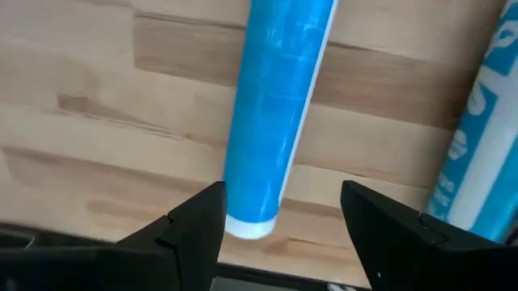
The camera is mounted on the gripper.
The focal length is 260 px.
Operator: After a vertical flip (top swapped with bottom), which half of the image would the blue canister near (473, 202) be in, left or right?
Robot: Right
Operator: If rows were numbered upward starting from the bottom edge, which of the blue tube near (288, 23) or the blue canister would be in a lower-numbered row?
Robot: The blue canister
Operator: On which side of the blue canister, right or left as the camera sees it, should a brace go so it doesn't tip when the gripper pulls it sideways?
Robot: Left
